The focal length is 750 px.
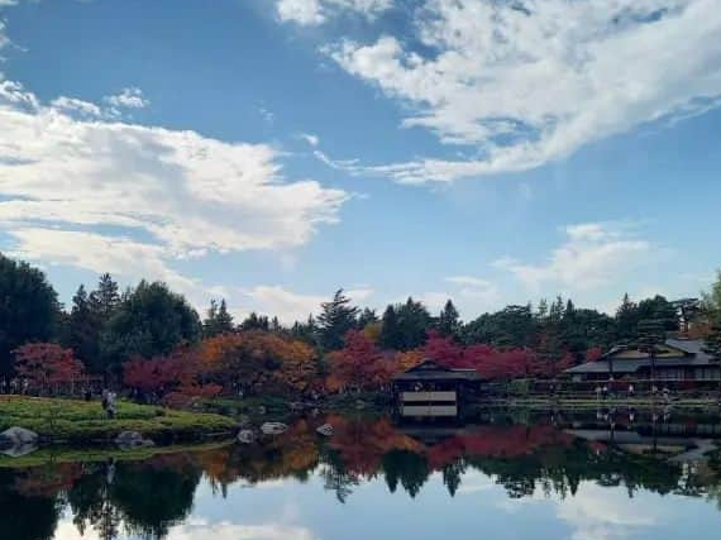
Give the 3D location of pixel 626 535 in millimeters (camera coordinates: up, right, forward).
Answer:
(-6044, 5957, 17171)

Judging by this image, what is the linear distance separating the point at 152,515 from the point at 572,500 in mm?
11876

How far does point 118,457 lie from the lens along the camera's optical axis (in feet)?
106

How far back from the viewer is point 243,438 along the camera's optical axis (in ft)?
141

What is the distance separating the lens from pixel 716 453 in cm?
3248

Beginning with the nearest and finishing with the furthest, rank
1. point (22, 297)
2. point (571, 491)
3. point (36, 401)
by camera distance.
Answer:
point (571, 491) < point (36, 401) < point (22, 297)

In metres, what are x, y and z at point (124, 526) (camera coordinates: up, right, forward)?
(-6.25, -5.73, 17.19)

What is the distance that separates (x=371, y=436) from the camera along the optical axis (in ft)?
143

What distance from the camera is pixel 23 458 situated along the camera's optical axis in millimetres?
31136

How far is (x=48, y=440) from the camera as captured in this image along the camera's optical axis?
37.5 meters

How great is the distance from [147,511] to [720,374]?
62.1m

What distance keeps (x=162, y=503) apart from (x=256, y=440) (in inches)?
849

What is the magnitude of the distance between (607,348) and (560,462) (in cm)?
5228

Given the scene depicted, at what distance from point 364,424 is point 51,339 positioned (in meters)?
26.3

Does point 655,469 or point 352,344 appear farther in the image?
point 352,344

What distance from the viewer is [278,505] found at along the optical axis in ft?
68.8

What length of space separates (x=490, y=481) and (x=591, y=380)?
51617mm

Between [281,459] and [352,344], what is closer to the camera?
[281,459]

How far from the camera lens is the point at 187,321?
6339 cm

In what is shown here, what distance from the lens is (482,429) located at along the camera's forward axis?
1912 inches

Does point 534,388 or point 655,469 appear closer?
point 655,469

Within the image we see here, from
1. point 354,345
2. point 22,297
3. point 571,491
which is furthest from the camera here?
point 354,345

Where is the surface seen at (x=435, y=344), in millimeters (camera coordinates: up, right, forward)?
(-7536, 7188, 74450)
